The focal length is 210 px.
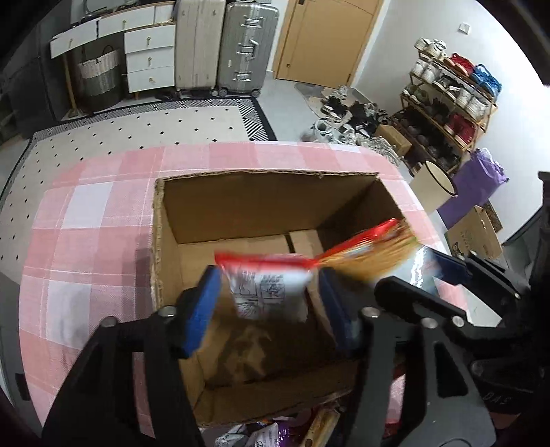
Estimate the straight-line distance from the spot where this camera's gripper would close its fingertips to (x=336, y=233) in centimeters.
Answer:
20.9

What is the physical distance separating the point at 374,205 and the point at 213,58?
1.828m

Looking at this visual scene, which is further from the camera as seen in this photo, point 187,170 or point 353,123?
point 353,123

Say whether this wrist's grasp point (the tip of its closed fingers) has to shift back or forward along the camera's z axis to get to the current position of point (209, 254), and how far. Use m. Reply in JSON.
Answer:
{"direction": "forward", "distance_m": 0.138}

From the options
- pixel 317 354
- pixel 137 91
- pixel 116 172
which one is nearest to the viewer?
pixel 317 354

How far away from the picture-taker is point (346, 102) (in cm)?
226.8

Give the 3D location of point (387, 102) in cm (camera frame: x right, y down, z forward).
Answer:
(156.7, -151.9, 217.9)

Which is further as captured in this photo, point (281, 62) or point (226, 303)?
point (281, 62)

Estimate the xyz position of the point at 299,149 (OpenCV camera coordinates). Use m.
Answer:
(0.068, -0.152, 0.452)

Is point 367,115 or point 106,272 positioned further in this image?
point 367,115

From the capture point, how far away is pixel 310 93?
2241 mm

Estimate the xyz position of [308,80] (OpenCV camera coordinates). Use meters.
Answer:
(0.526, -1.847, 2.414)

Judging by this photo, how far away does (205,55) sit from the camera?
1.320m

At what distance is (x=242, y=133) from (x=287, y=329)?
1.422 metres

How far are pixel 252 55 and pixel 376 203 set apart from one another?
1767mm

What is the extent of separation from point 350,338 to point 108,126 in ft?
6.387

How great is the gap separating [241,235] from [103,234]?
21.4 cm

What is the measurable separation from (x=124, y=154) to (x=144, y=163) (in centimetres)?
6.8

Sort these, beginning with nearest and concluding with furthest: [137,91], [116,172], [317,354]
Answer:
[317,354]
[116,172]
[137,91]

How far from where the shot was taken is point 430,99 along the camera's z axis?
4.568ft

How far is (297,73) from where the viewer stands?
2.273 metres

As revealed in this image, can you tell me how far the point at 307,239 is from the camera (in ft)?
0.979

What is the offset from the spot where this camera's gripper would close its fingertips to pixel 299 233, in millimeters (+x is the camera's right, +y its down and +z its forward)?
(43, -12, 172)

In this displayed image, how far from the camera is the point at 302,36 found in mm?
1817

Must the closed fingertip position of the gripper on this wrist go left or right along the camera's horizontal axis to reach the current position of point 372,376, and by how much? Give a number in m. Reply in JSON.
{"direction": "right", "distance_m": 0.030}

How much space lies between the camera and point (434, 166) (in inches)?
45.49

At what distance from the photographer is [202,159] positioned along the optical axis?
370 millimetres
